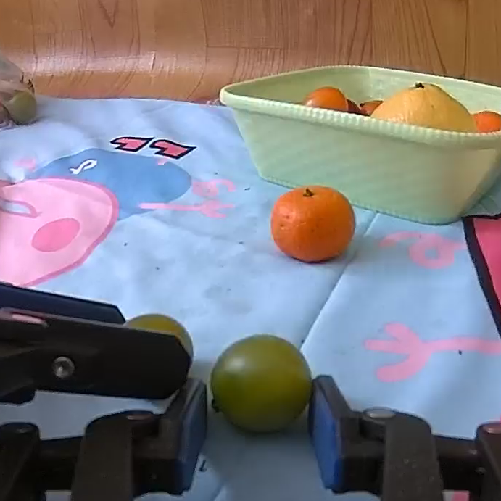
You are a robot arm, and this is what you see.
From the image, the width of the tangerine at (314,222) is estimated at 1.5 inches.
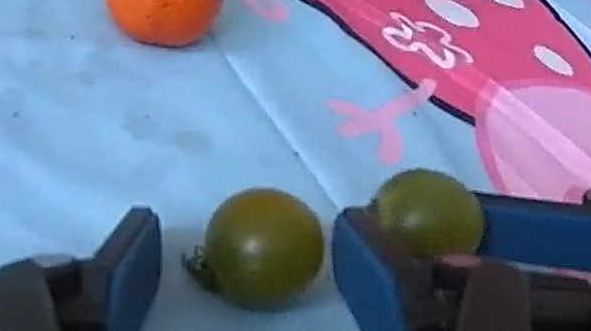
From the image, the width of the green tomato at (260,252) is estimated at 1.1 inches.
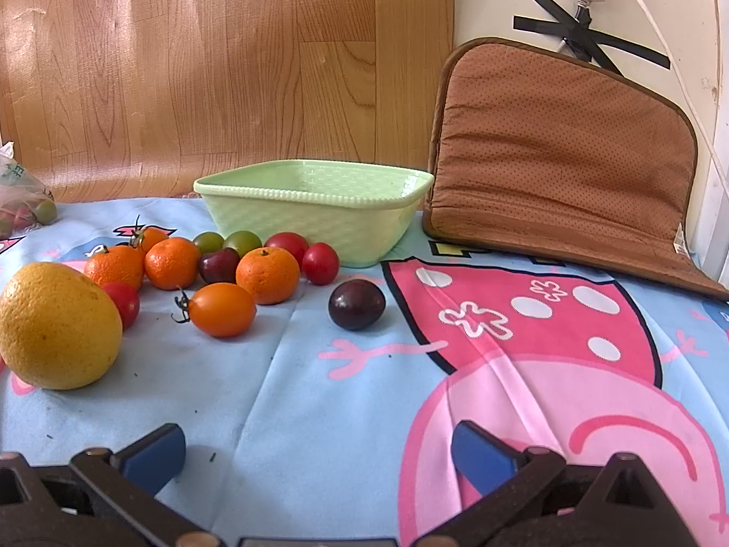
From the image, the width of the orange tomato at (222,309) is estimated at 1.3 inches.
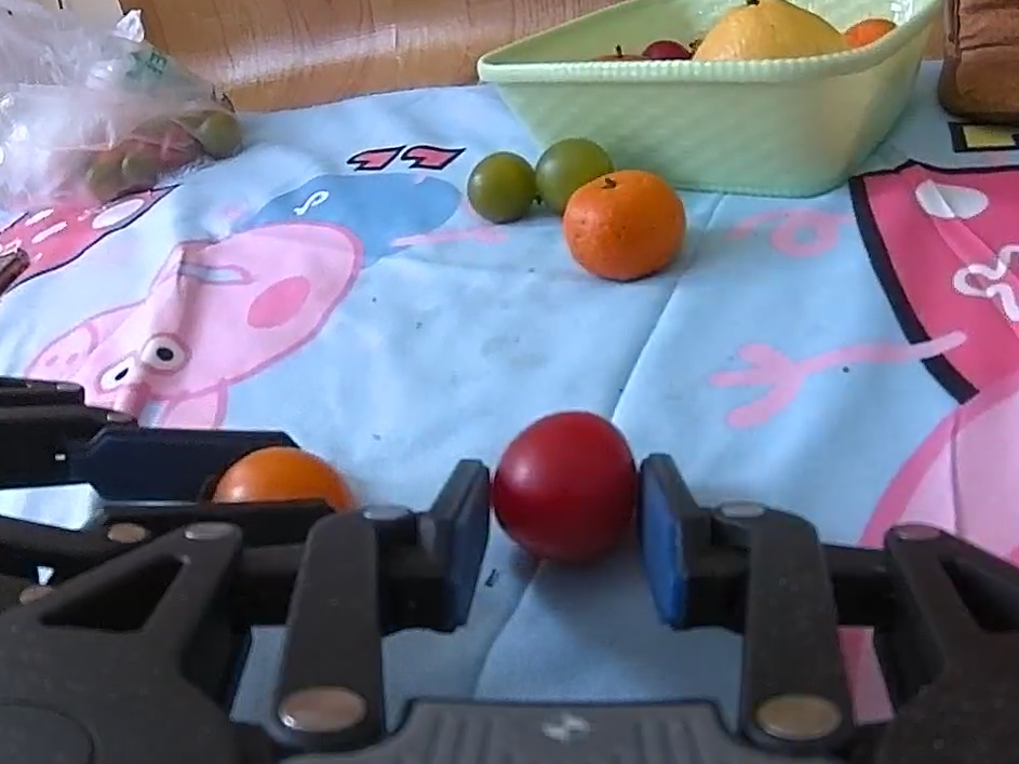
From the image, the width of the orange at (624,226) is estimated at 1.5 inches.
